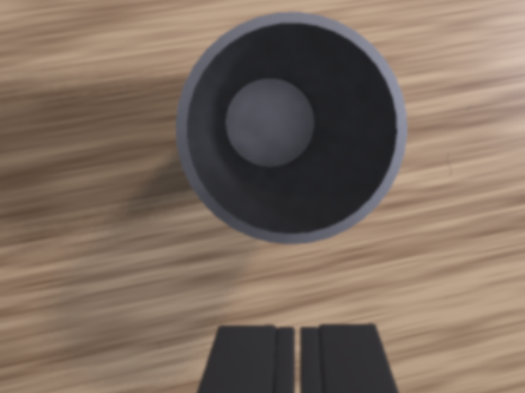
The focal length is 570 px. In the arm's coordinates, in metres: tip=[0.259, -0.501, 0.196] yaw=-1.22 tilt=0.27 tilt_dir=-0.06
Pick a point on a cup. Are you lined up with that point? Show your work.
Cup: at (291, 128)
Going straight down, the gripper lands at: (256, 209)
Gap right in the picture ≈ 0.019 m
Gap up in the picture ≈ 0.024 m
Picture right, in the arm's axes = (cos(yaw), sin(yaw)) = (cos(-1.22), sin(-1.22)) = (0.344, -0.939)
Picture up, in the arm's axes = (-sin(yaw), cos(yaw)) = (0.939, 0.344)
Move = gap right × picture right + gap up × picture up = 0.019 × (0.344, -0.939) + 0.024 × (0.939, 0.344) = (0.029, -0.010) m
Goal = tip + move = (0.259, -0.501) + (0.029, -0.010) = (0.288, -0.511) m
Length of the move = √(0.029² + (-0.010)²) = 0.031 m
Lined up (within 0.02 m)? 0.031 ≥ 0.02, so no
